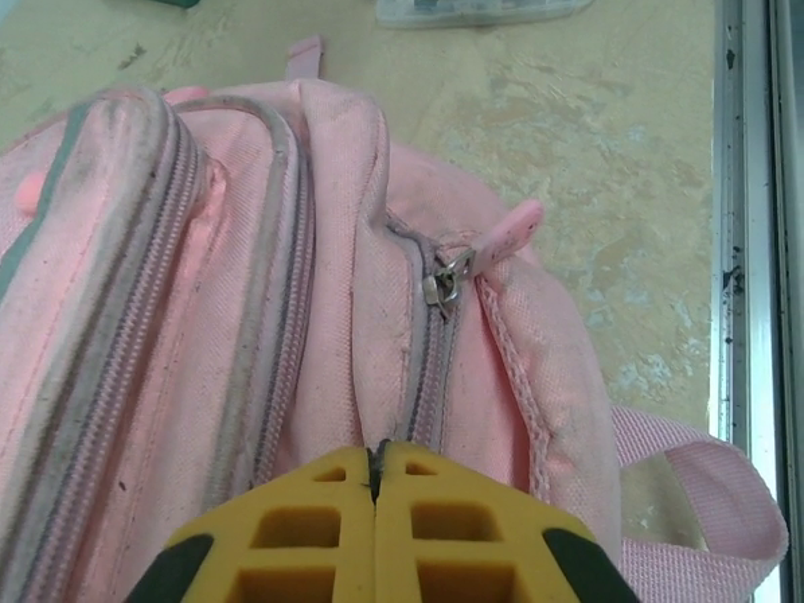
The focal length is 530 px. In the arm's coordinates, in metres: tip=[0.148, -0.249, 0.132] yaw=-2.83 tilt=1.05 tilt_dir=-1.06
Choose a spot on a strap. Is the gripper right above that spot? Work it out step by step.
Strap: at (698, 482)
Going straight down, the gripper lands at: (487, 546)
Error right in the image ≈ 0.068 m
Error up in the image ≈ 0.013 m
Image right, in the arm's axes = (cos(yaw), sin(yaw)) = (cos(-2.83), sin(-2.83)) = (-0.952, -0.307)
Image up, in the arm's axes = (-sin(yaw), cos(yaw)) = (0.307, -0.952)
Move = error right · image right + error up · image up = 0.068 · (-0.952, -0.307) + 0.013 · (0.307, -0.952) = (-0.061, -0.033) m
New position = tip + move = (0.148, -0.249) + (-0.061, -0.033) = (0.087, -0.282) m
Length of the move = √((-0.061)² + (-0.033)²) = 0.069 m
Lined up (within 0.02 m)? 0.069 ≥ 0.02, so no
